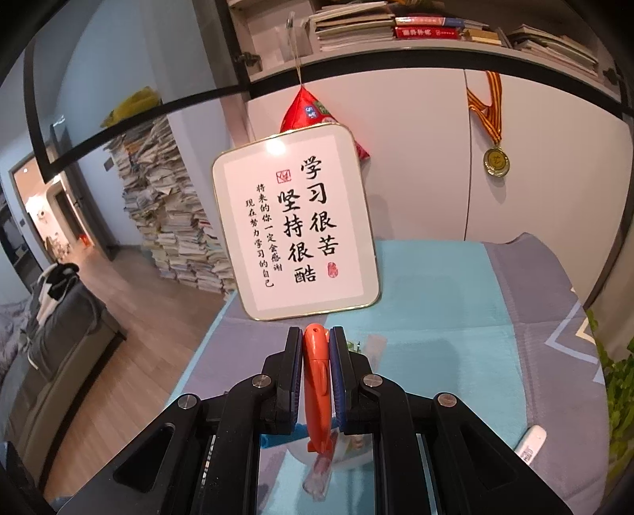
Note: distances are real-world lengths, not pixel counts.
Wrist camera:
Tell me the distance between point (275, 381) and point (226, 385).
23.6 cm.
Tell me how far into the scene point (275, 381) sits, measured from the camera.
7.9 cm.
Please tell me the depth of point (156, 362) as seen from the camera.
96.9 cm.
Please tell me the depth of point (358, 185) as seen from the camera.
27.8 cm.
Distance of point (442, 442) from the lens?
4.9 cm.
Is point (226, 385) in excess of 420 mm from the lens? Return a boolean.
False
